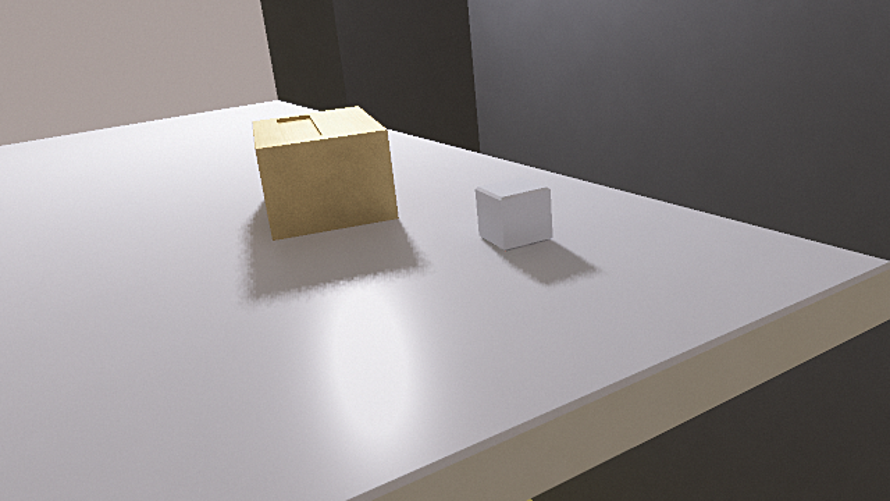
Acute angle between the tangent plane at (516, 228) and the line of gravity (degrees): 0
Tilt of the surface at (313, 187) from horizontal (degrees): 90
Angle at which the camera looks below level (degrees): 20
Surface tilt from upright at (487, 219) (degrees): 0
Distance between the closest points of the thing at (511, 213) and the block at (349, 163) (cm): 6.9
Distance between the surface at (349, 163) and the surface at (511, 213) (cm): 11.4
